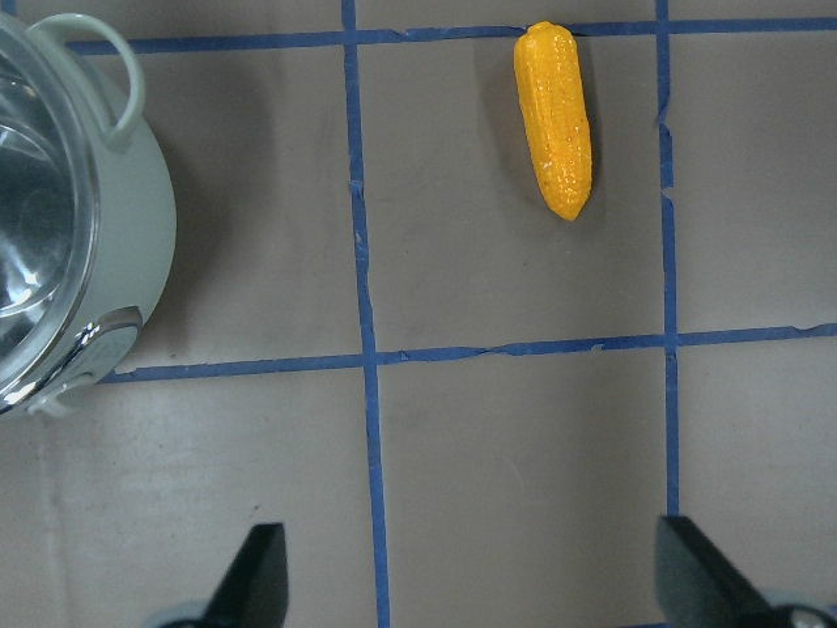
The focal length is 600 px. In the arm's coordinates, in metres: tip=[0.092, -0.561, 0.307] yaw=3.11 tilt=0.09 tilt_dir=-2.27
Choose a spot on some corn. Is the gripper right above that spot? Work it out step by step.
Corn: at (547, 71)
Spot straight below the gripper: (417, 380)
Error right in the image: about 0.092 m
Error up in the image: about 0.217 m
Image right, in the arm's axes = (cos(yaw), sin(yaw)) = (cos(3.11), sin(3.11)) = (-1.000, 0.032)
Image up, in the arm's axes = (-sin(yaw), cos(yaw)) = (-0.032, -1.000)
Move = error right * image right + error up * image up = 0.092 * (-1.000, 0.032) + 0.217 * (-0.032, -1.000) = (-0.099, -0.214) m
New position = tip + move = (0.092, -0.561) + (-0.099, -0.214) = (-0.007, -0.775) m
Length of the move = sqrt((-0.099)^2 + (-0.214)^2) = 0.236 m
Lined up (within 0.02 m)? 0.236 >= 0.02, so no
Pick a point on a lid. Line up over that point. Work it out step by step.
Lid: at (47, 199)
Spot straight below the gripper: (417, 380)
Error right in the image: about -0.238 m
Error up in the image: about 0.133 m
Image right, in the arm's axes = (cos(yaw), sin(yaw)) = (cos(3.11), sin(3.11)) = (-1.000, 0.032)
Image up, in the arm's axes = (-sin(yaw), cos(yaw)) = (-0.032, -1.000)
Move = error right * image right + error up * image up = -0.238 * (-1.000, 0.032) + 0.133 * (-0.032, -1.000) = (0.234, -0.141) m
New position = tip + move = (0.092, -0.561) + (0.234, -0.141) = (0.326, -0.702) m
Length of the move = sqrt(0.234^2 + (-0.141)^2) = 0.273 m
Lined up already (within 0.02 m)? 0.273 >= 0.02, so no
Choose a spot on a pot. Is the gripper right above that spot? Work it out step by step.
Pot: at (85, 183)
Spot straight below the gripper: (417, 380)
Error right in the image: about -0.176 m
Error up in the image: about 0.127 m
Image right, in the arm's axes = (cos(yaw), sin(yaw)) = (cos(3.11), sin(3.11)) = (-1.000, 0.032)
Image up, in the arm's axes = (-sin(yaw), cos(yaw)) = (-0.032, -1.000)
Move = error right * image right + error up * image up = -0.176 * (-1.000, 0.032) + 0.127 * (-0.032, -1.000) = (0.172, -0.133) m
New position = tip + move = (0.092, -0.561) + (0.172, -0.133) = (0.264, -0.694) m
Length of the move = sqrt(0.172^2 + (-0.133)^2) = 0.217 m
Lined up (within 0.02 m)? 0.217 >= 0.02, so no
